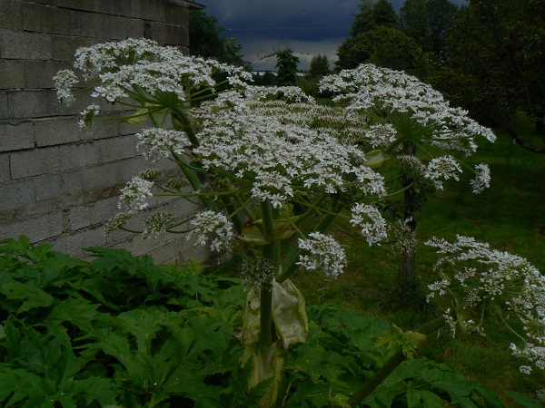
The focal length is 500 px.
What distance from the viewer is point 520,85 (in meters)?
11.6

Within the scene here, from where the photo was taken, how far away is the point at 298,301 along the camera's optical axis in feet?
8.18

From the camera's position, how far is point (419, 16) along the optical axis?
128 ft

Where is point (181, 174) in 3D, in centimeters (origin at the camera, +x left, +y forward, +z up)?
(139, 765, 45)

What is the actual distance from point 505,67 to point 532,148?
2.16 meters

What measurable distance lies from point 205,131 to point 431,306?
557 centimetres

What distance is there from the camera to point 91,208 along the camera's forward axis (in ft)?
18.9

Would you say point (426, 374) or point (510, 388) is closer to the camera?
point (426, 374)

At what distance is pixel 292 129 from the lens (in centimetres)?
237

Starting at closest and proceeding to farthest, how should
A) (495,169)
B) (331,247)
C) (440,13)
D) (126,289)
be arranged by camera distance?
(331,247) < (126,289) < (495,169) < (440,13)

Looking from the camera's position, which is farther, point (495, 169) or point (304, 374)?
point (495, 169)

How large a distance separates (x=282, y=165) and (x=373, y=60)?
50.3ft

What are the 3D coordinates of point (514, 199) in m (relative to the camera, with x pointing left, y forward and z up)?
(-5.84, 12.15, 0.10)

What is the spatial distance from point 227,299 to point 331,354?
1.07 metres

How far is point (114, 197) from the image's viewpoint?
610cm

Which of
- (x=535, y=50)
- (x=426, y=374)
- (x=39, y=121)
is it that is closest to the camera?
(x=426, y=374)

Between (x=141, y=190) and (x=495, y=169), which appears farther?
(x=495, y=169)

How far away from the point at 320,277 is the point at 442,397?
477cm

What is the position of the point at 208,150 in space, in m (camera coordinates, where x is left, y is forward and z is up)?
(0.26, 2.05, 0.22)

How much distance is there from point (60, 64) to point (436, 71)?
10.2 meters

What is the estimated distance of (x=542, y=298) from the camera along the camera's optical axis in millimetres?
2141

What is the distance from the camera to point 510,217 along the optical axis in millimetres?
11078

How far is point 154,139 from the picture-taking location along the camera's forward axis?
6.98 ft
